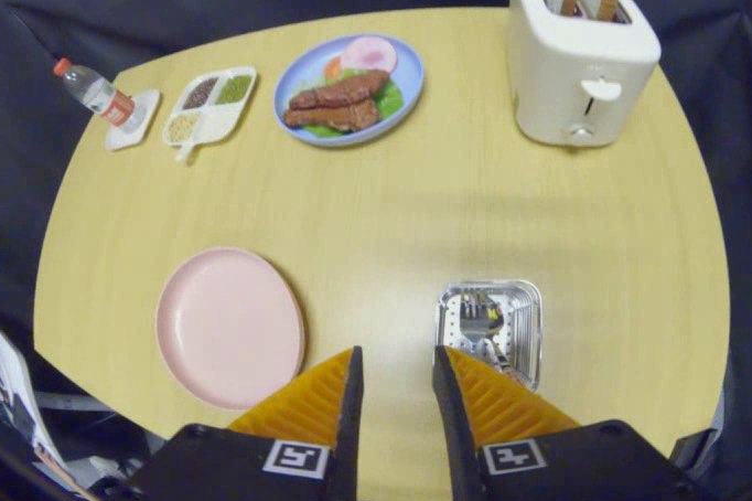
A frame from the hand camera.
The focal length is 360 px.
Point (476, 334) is 1.2 in above the table.
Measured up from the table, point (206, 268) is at 0.6 in.
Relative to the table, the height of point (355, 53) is 0.8 in.
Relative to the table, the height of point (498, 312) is 1.1 in.
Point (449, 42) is 0.0 in above the table.
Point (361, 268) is 0.0 in above the table.
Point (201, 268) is 0.7 in above the table.
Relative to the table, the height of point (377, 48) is 0.9 in.
